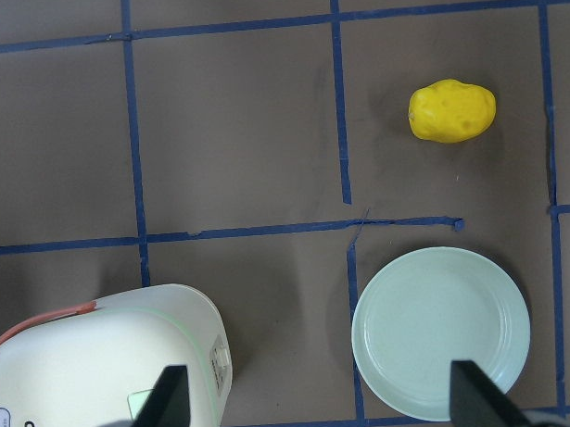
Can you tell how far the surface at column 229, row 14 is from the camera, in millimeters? ~495 mm
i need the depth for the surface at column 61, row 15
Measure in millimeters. ~501 mm
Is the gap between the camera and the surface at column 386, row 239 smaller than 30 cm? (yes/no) no
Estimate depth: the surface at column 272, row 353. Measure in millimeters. ~511 mm
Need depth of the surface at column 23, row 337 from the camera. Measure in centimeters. ~35 cm
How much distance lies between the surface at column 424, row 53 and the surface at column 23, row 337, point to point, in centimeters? ~49 cm
